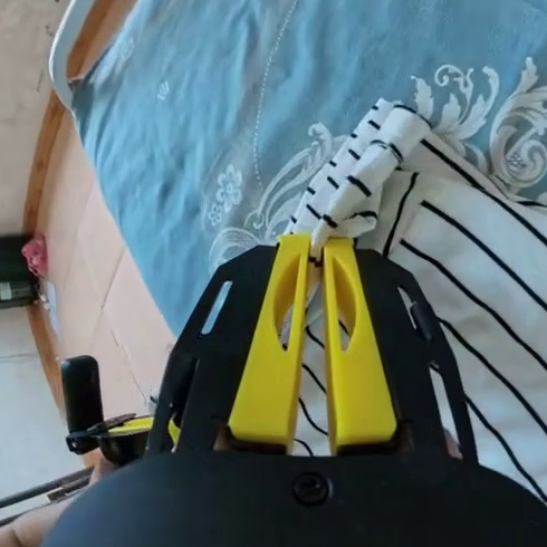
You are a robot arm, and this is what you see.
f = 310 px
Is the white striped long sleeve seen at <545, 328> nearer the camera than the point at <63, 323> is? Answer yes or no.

yes

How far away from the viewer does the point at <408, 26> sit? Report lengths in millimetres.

204 millimetres

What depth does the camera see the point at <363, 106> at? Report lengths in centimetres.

23.8 centimetres

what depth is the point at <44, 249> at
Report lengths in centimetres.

306.0 centimetres

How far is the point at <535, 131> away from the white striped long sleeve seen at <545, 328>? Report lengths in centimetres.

14.5 centimetres

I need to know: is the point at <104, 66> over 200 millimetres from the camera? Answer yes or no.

yes

